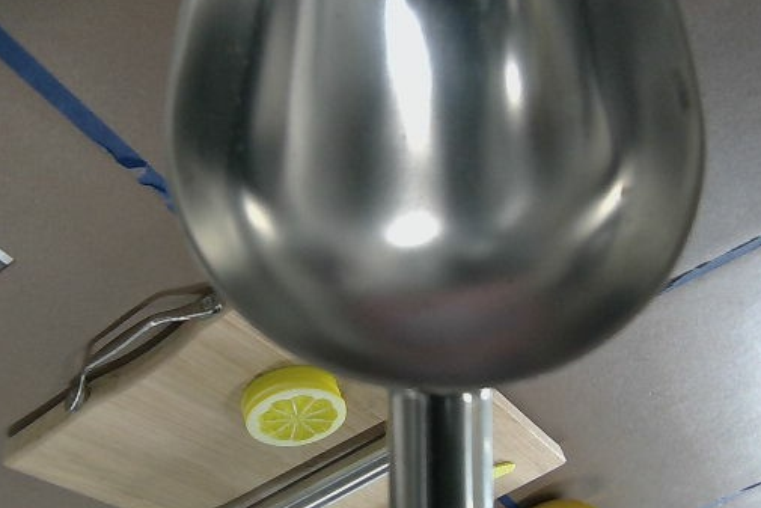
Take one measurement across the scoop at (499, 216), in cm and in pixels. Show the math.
True size: about 8.5 cm
Endpoints: (181, 216), (692, 216)
Apparent size = 692 - 181 = 511 px
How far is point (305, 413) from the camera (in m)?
0.410
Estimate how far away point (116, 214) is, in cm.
32.5
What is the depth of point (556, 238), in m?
0.096
